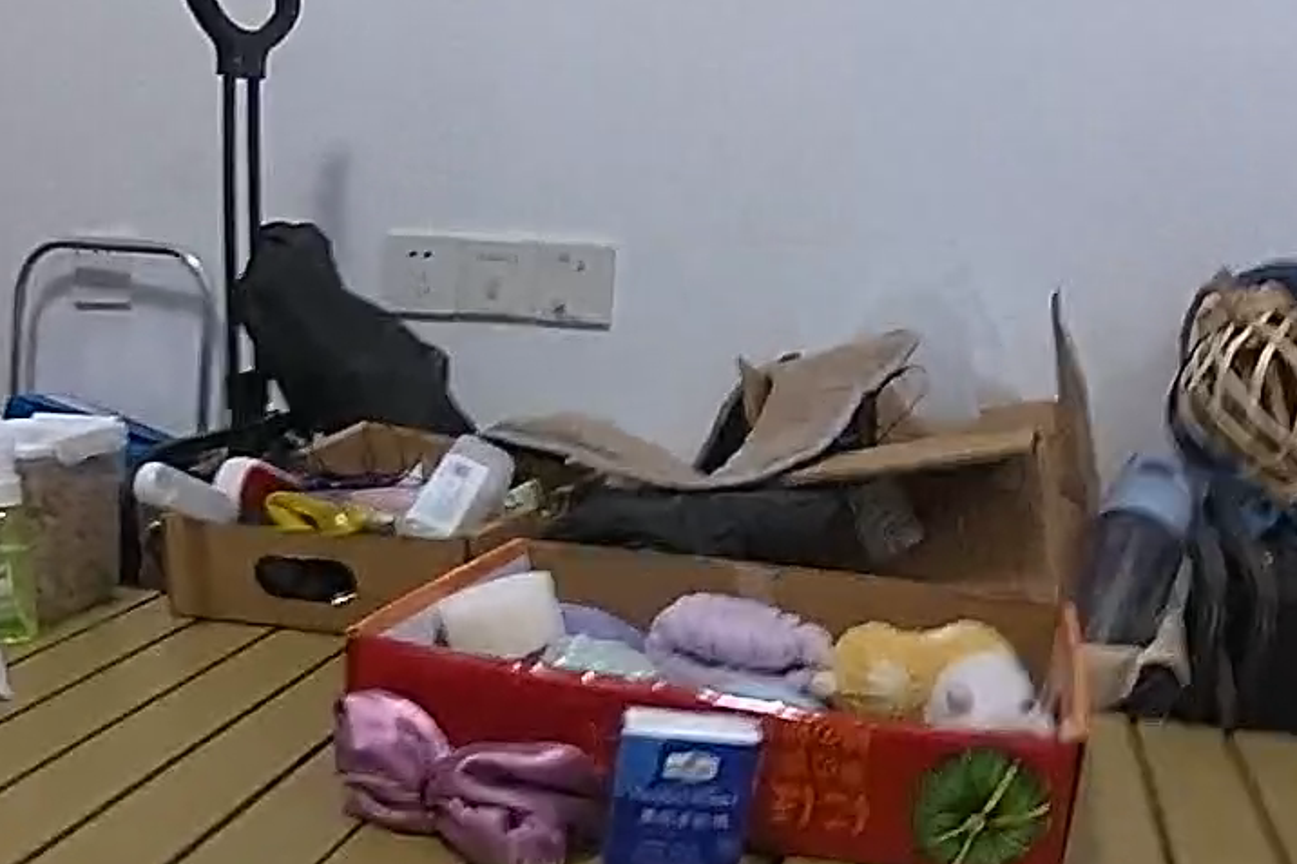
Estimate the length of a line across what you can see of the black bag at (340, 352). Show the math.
Actual span ≈ 12.5 cm
Edge pixels: (286, 406), (384, 309)
Span in the image = √((384 - 286)² + (406 - 309)²) = 138 px
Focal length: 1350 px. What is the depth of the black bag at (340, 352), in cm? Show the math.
Distance = focal length × actual span / span in the image = 1350 × 12.5 / 138 = 122.3 cm
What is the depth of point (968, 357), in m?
1.199
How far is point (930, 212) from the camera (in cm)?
123.1
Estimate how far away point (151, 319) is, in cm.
144.4
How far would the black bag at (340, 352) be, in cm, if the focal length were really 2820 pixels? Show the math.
Distance = focal length × actual span / span in the image = 2820 × 12.5 / 138 = 255.4 cm
